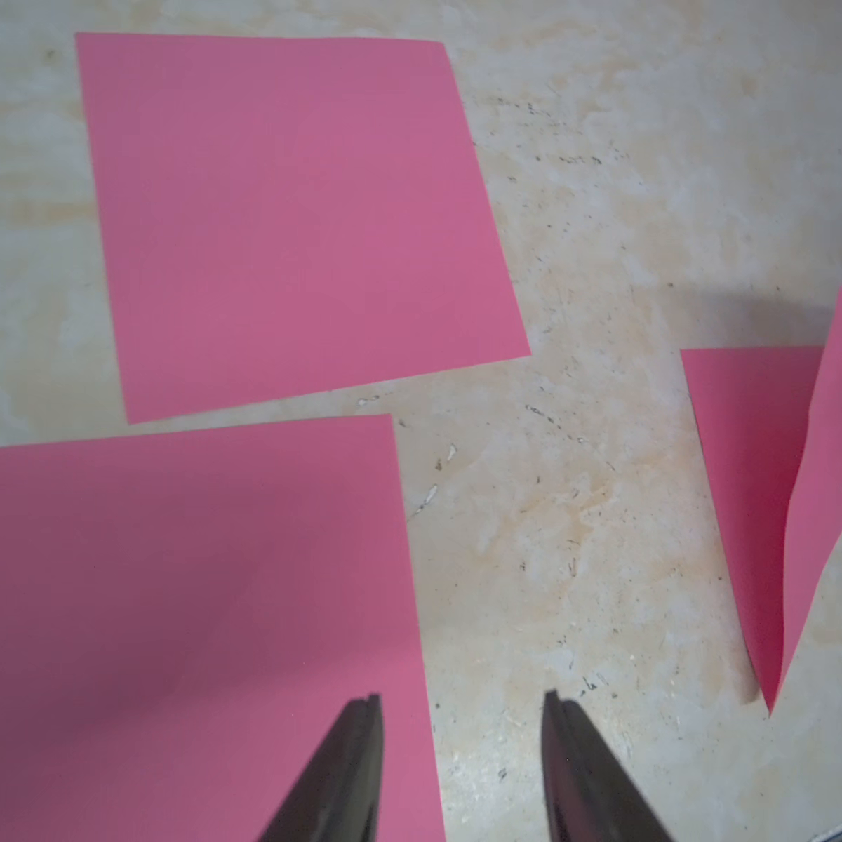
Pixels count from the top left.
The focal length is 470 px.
Query: If you want to line up with the pink paper triangle near (799, 466), is it a left or a right move?
Result: Right.
Query: how far ahead along the gripper direction is the pink paper triangle near (799, 466)
No need to be exact.
Result: 17 cm.
